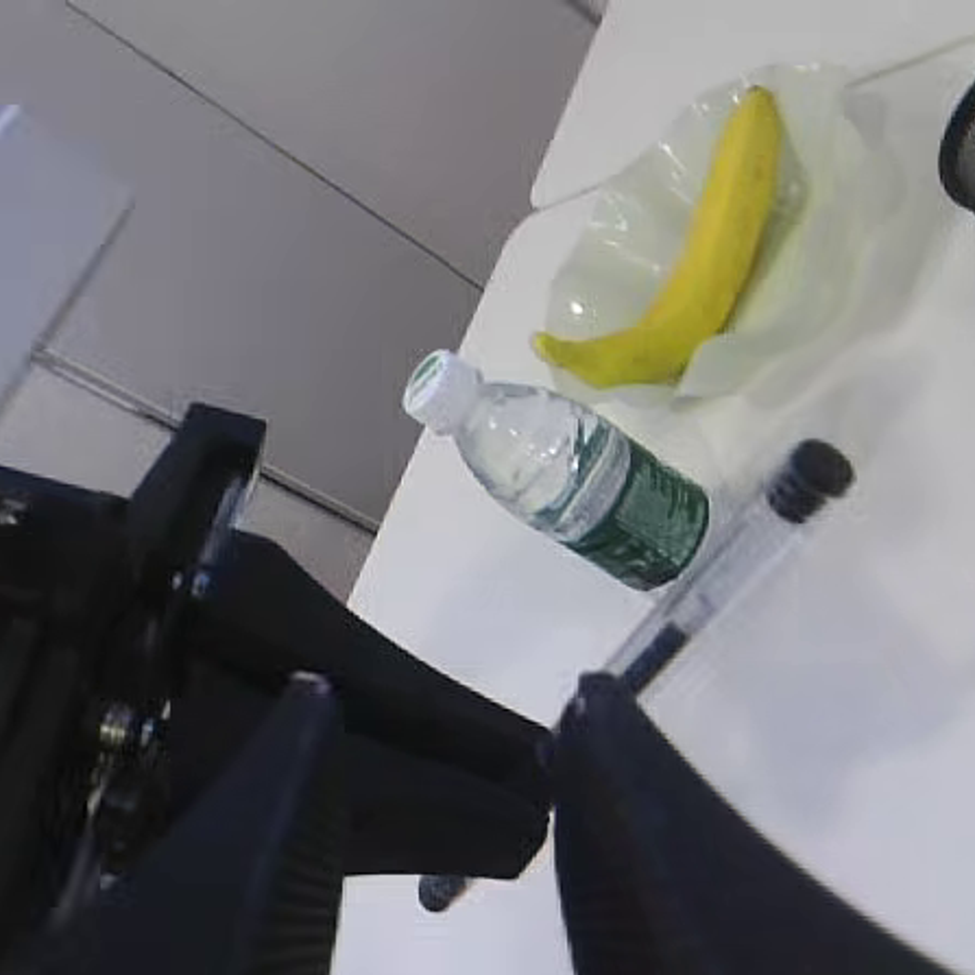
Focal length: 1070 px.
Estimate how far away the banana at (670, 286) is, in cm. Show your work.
True size ≈ 16.8 cm
Edge pixels: (589, 383), (781, 157)
Size in pixels = sqrt((781 - 589)^2 + (383 - 157)^2) = 297 px
Depth = focal length * true size / size in pixels = 1070 * 16.8 / 297 = 60.5 cm
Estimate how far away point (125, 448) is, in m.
1.24
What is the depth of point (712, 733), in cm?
48.0
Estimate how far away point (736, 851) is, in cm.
8.2
